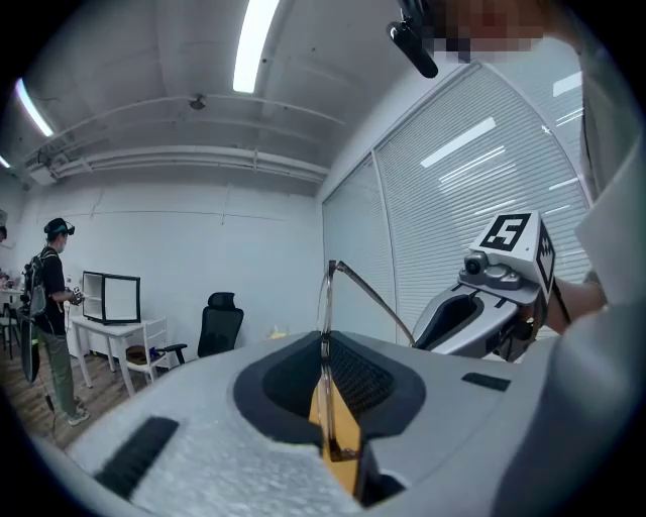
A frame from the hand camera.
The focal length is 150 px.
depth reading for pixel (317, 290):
2.10 m
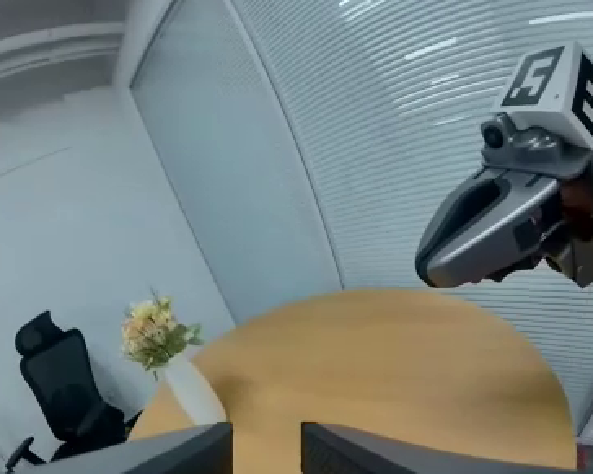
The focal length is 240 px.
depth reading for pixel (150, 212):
1.63 m
